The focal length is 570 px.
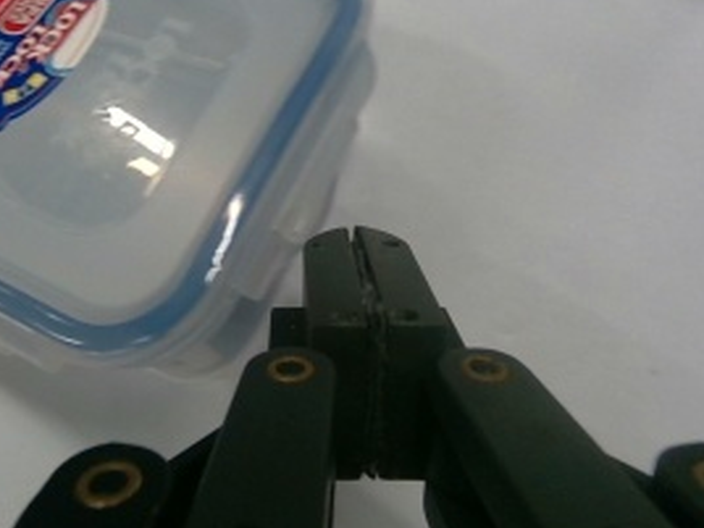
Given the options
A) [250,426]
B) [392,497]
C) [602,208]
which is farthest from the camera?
[602,208]

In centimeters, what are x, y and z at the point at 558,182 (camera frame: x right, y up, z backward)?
(5.1, 2.1, -14.7)

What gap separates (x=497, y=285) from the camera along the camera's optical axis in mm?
138

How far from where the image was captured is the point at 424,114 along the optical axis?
0.156 meters

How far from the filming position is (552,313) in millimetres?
135

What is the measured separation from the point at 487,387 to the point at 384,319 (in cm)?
1.7

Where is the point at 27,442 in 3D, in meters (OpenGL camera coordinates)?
(-0.076, -0.042, -0.129)

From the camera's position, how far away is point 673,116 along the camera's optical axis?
15.2 cm

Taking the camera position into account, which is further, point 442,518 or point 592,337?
point 592,337

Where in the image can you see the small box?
(64, 137)

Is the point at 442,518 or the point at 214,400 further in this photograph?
the point at 214,400

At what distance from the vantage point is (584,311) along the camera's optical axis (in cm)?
13.5

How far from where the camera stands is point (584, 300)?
13.6cm

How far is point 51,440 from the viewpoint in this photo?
0.425 ft

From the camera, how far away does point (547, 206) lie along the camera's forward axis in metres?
0.145

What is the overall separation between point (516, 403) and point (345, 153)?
0.095 meters

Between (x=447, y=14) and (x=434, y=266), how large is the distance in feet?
0.263

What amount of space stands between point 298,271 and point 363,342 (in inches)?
2.23
